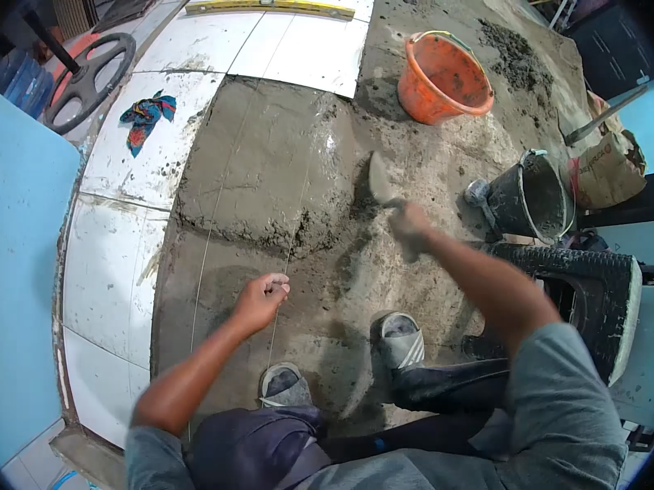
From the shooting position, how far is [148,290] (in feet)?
1.518

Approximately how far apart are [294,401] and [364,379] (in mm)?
196

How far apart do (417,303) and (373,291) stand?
13.3 cm

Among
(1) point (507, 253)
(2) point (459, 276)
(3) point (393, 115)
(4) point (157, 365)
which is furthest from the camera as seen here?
(3) point (393, 115)

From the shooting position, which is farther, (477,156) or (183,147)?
(477,156)

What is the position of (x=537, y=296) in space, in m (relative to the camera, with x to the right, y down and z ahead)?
(0.275, 0.065, 0.238)

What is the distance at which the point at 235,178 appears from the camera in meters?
0.525

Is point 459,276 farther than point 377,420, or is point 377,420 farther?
point 377,420

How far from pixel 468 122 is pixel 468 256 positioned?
2.021 feet

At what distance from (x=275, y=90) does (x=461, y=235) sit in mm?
645

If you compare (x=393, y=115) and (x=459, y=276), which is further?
(x=393, y=115)

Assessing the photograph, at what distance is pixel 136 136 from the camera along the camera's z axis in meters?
0.462

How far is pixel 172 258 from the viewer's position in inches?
20.68

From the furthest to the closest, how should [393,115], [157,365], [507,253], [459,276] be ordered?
1. [393,115]
2. [507,253]
3. [157,365]
4. [459,276]

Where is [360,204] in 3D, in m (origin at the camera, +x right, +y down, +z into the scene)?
(0.084, -0.100, 0.614)

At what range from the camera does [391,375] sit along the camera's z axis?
584 mm

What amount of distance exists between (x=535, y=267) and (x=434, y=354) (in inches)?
14.59

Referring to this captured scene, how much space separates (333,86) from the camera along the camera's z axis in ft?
1.874

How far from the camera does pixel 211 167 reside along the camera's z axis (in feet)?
1.705

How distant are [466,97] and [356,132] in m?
0.375

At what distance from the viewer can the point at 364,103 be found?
63.0cm

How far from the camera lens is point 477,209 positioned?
69.3 cm

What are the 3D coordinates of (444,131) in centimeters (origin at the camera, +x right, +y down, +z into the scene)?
(37.3, -35.7, 67.4)
